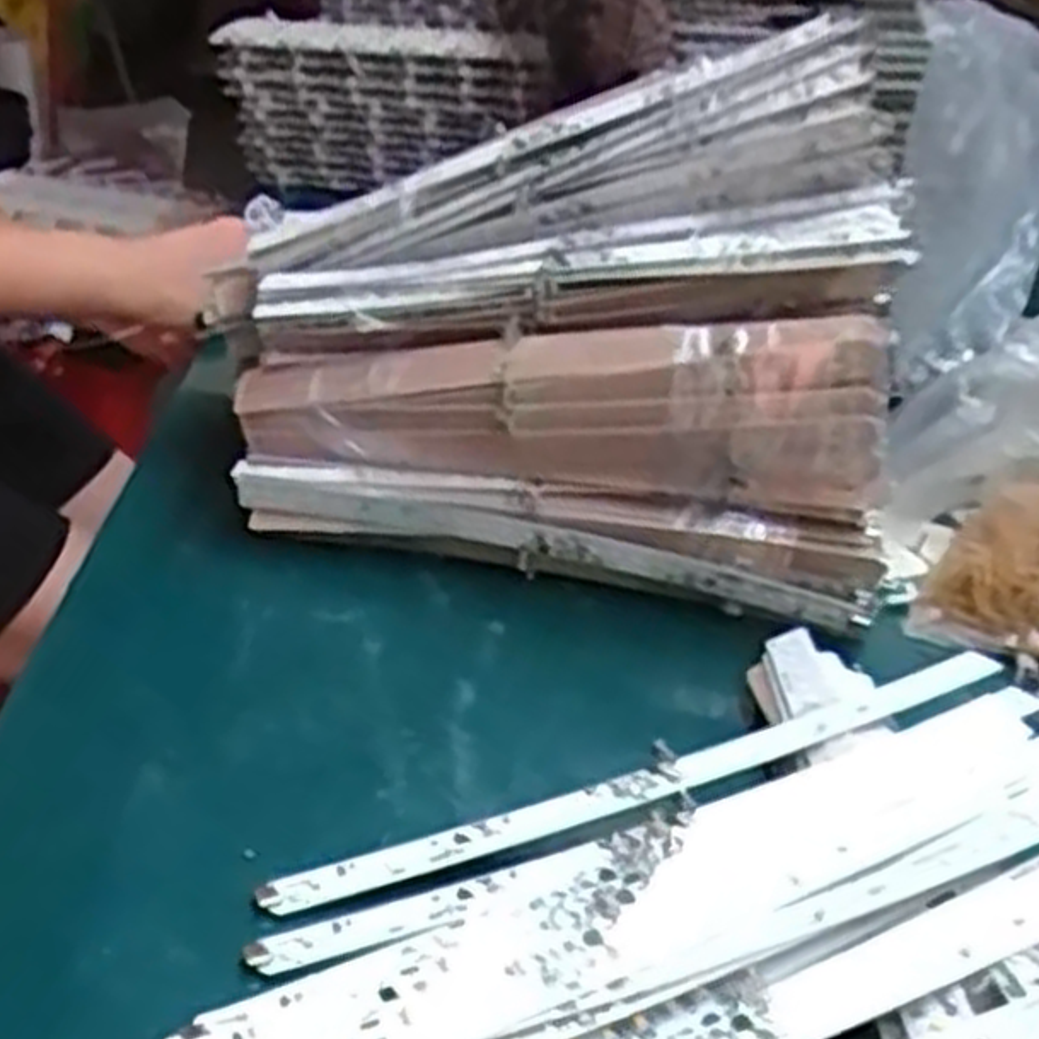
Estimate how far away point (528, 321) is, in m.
0.534
